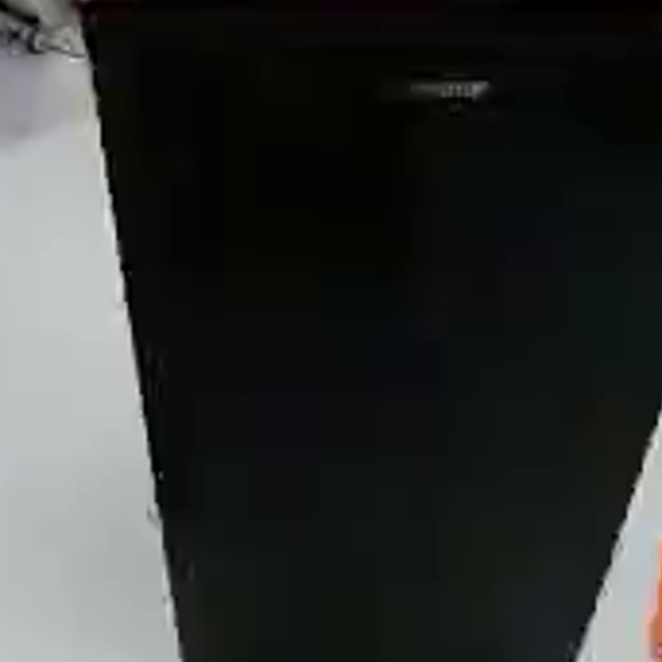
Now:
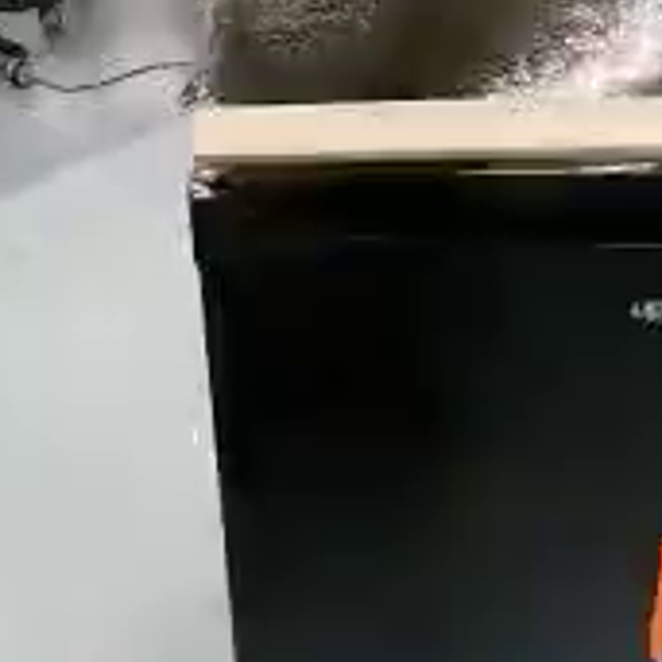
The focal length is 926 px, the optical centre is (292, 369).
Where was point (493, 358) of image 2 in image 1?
[305, 133]
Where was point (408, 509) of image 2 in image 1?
[261, 264]
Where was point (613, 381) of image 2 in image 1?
[394, 155]
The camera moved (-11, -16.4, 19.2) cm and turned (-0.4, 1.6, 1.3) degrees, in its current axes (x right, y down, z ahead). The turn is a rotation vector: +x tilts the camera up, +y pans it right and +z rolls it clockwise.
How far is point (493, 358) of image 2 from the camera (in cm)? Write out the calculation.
Same point in image 1: (305, 133)
Lens distortion: small
Without the rotation = (305, 133) rotated by (0.4, -1.6, -1.3) degrees = (274, 126)
Shift in y = 126 − 358 = -232 px
Pixels from centre = 126 − 369 = -243 px
Depth = (focal length × move down − pixels from centre × move ahead) ÷ shift = (926 × (-16.4) − (-243) × 19.2) ÷ (-232) = (-15186.4 − (-4665.6)) ÷ (-232) = -10520.8 ÷ (-232) = 45.3 cm
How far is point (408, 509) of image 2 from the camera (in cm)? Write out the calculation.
Same point in image 1: (261, 264)
Lens distortion: small
Without the rotation = (261, 264) rotated by (0.4, -1.6, -1.3) degrees = (233, 258)
Shift in y = 258 − 509 = -251 px
Pixels from centre = 258 − 369 = -111 px
Depth = (focal length × move down − pixels from centre × move ahead) ÷ shift = (926 × (-16.4) − (-111) × 19.2) ÷ (-251) = (-15186.4 − (-2131.2)) ÷ (-251) = -13055.2 ÷ (-251) = 52.0 cm
